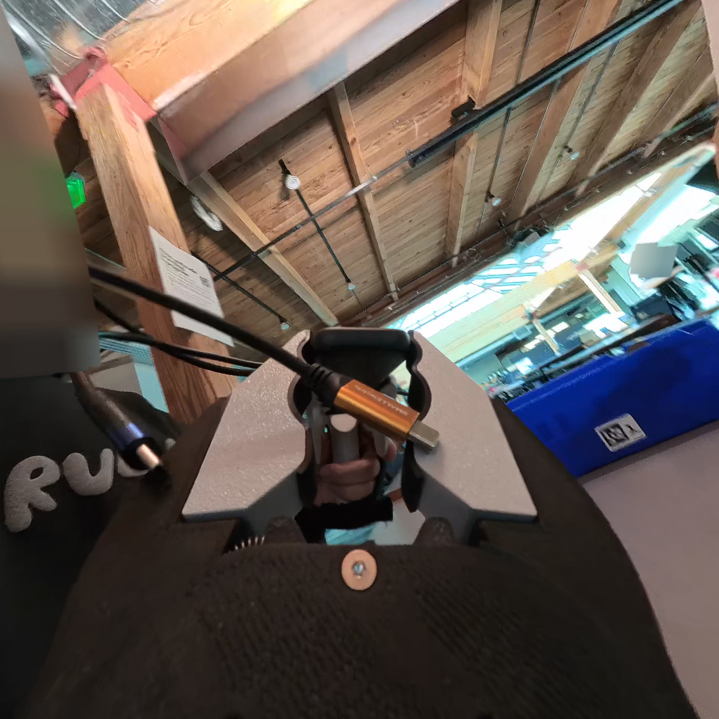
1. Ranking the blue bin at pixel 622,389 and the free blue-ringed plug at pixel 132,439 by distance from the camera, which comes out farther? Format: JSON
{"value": "blue bin"}
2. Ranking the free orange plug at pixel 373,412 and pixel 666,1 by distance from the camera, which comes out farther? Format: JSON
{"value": "pixel 666,1"}
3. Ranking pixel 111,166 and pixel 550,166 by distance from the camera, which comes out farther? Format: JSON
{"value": "pixel 550,166"}
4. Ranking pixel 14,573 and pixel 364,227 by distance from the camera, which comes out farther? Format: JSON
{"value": "pixel 364,227"}
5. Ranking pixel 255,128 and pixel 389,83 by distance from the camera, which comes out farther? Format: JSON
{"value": "pixel 389,83"}
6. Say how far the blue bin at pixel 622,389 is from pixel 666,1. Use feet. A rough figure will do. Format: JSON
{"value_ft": 15}
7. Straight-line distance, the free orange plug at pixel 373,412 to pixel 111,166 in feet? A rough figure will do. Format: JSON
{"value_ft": 6}
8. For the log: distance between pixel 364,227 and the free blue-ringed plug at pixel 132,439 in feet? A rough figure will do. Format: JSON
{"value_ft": 14}
